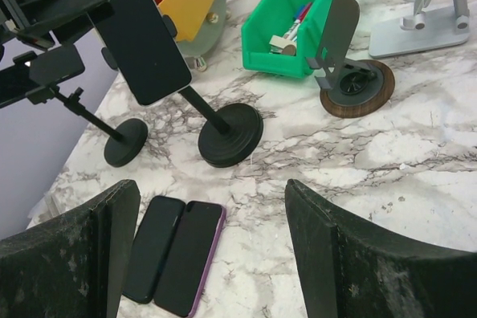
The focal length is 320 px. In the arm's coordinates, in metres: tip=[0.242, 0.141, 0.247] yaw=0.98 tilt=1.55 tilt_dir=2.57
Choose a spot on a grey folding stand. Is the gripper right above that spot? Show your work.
Grey folding stand: at (356, 87)
Going straight down, the gripper lands at: (344, 293)
Error right in the picture ~ 0.077 m
Error up in the picture ~ 0.235 m
Picture right, in the arm's axes = (cos(yaw), sin(yaw)) = (cos(0.98), sin(0.98)) = (0.557, 0.830)
Picture up, in the arm's axes = (-sin(yaw), cos(yaw)) = (-0.830, 0.557)
Move = error right * picture right + error up * picture up = 0.077 * (0.557, 0.830) + 0.235 * (-0.830, 0.557) = (-0.152, 0.195) m
Target = tip + move = (0.242, 0.141) + (-0.152, 0.195) = (0.090, 0.336) m
Distance to move = sqrt((-0.152)**2 + 0.195**2) = 0.247 m
Lined up (within 0.02 m)? 0.247 >= 0.02, so no
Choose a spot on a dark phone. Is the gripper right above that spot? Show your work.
Dark phone: at (135, 34)
Going straight down, the gripper lands at: (344, 293)
Error right in the picture ~ -0.109 m
Error up in the picture ~ 0.231 m
Picture right, in the arm's axes = (cos(yaw), sin(yaw)) = (cos(0.98), sin(0.98)) = (0.557, 0.830)
Picture up, in the arm's axes = (-sin(yaw), cos(yaw)) = (-0.830, 0.557)
Move = error right * picture right + error up * picture up = -0.109 * (0.557, 0.830) + 0.231 * (-0.830, 0.557) = (-0.252, 0.038) m
Target = tip + move = (0.242, 0.141) + (-0.252, 0.038) = (-0.010, 0.179) m
Distance to move = sqrt((-0.252)**2 + 0.038**2) = 0.255 m
Lined up (within 0.02 m)? 0.255 >= 0.02, so no
